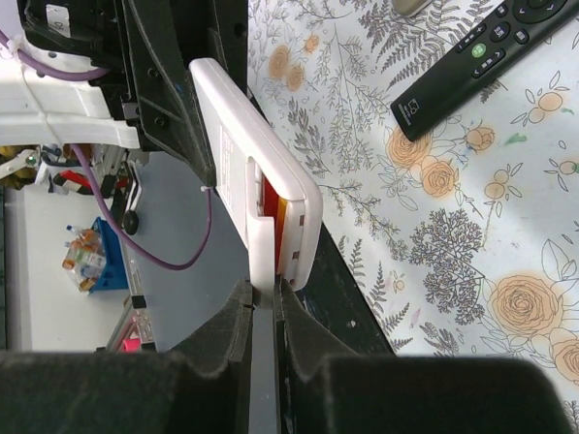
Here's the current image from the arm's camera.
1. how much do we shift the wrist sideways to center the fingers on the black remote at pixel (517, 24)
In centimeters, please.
15.6 cm to the right.
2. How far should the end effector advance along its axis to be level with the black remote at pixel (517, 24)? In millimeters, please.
173 mm.
